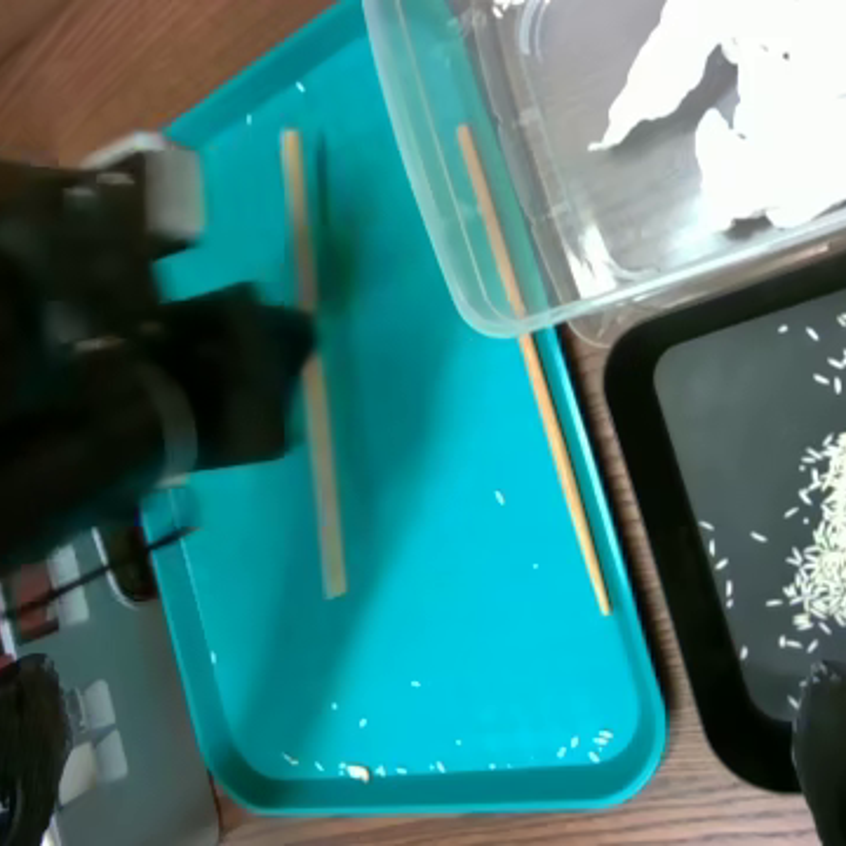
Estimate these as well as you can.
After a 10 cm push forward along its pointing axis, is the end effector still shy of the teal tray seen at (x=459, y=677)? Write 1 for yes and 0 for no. 1
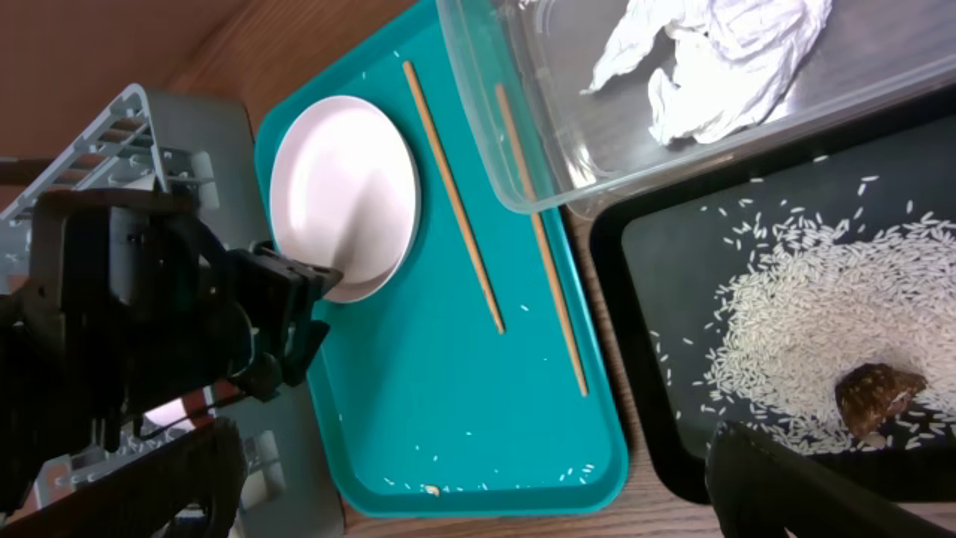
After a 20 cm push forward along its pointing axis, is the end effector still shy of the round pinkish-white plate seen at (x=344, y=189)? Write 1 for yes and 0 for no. 1
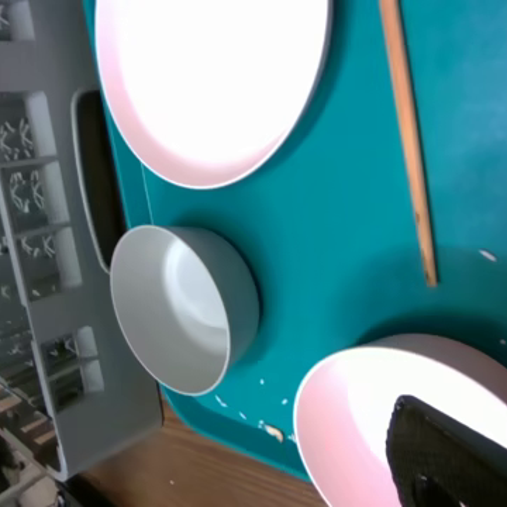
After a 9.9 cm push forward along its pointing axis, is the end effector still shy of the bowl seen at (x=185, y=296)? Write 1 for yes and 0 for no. 1
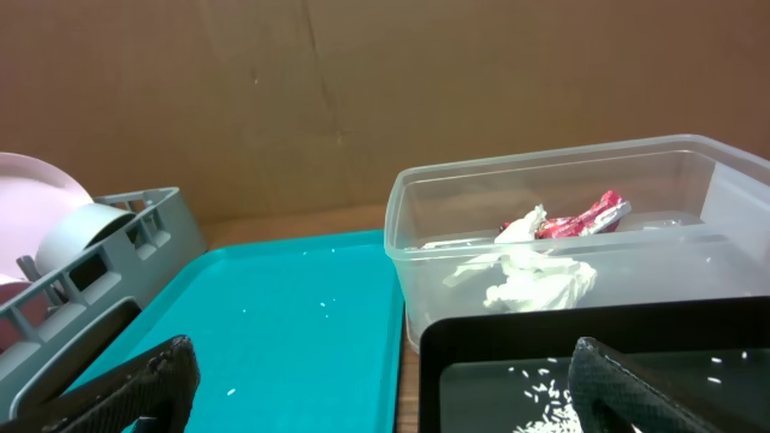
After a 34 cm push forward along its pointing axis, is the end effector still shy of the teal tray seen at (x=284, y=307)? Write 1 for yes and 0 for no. 0
